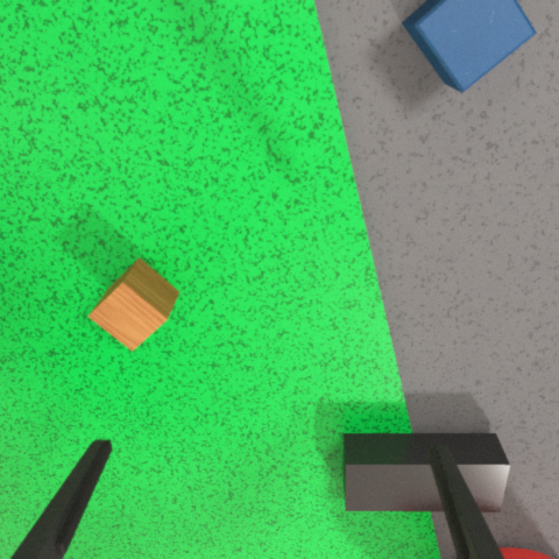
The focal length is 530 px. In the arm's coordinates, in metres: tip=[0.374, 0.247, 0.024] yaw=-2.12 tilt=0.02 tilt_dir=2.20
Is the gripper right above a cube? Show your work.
Cube: at (135, 304)
Spot straight below the gripper: (278, 332)
Error right in the picture ≈ -0.052 m
Error up in the picture ≈ 0.026 m
Picture right, in the arm's axes = (cos(yaw), sin(yaw)) = (cos(-2.12), sin(-2.12)) = (-0.522, -0.853)
Picture up, in the arm's axes = (-sin(yaw), cos(yaw)) = (0.853, -0.522)
Move = error right · picture right + error up · picture up = -0.052 · (-0.522, -0.853) + 0.026 · (0.853, -0.522) = (0.049, 0.031) m
New position = tip + move = (0.374, 0.247) + (0.049, 0.031) = (0.423, 0.278) m
Length of the move = √(0.049² + 0.031²) = 0.058 m
Lined up (within 0.02 m)? 0.058 ≥ 0.02, so no
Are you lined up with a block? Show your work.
Block: at (409, 475)
Spot straight below the gripper: (278, 332)
Error right in the picture ≈ 0.058 m
Error up in the picture ≈ -0.062 m
Picture right, in the arm's axes = (cos(yaw), sin(yaw)) = (cos(-2.12), sin(-2.12)) = (-0.522, -0.853)
Picture up, in the arm's axes = (-sin(yaw), cos(yaw)) = (0.853, -0.522)
Move = error right · picture right + error up · picture up = 0.058 · (-0.522, -0.853) + (-0.062) · (0.853, -0.522) = (-0.083, -0.017) m
New position = tip + move = (0.374, 0.247) + (-0.083, -0.017) = (0.291, 0.230) m
Length of the move = √((-0.083)² + (-0.017)²) = 0.085 m
Lined up (within 0.02 m)? 0.085 ≥ 0.02, so no
